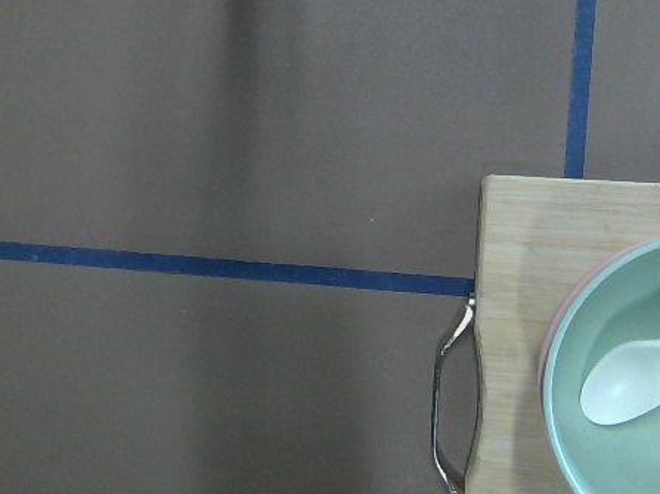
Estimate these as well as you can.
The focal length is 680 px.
Along the viewing direction, how far away is the spot at pixel (420, 465)? Tell me briefly. Somewhere near 36.5 cm.
How far off is the spot at pixel (225, 46) from whoever took this picture? Tell me briefly. Approximately 37.1 cm.
What is the distance between the spot at pixel (375, 21) and the spot at pixel (225, 46), measured point to point? Tell me briefly. 8.3 cm
what is distance of the spot at pixel (375, 21) to the camera
Tell me briefly. 36.2 cm or so.
Quick one: depth of the spot at pixel (104, 99)? Tell me briefly. Roughly 37.9 cm from the viewpoint.
Camera-to-spot at pixel (465, 21) range? Tell me briefly. Close to 35.7 cm.
how far between the spot at pixel (465, 21) and the spot at pixel (420, 465)
Tell me briefly. Estimated: 23.8 cm.
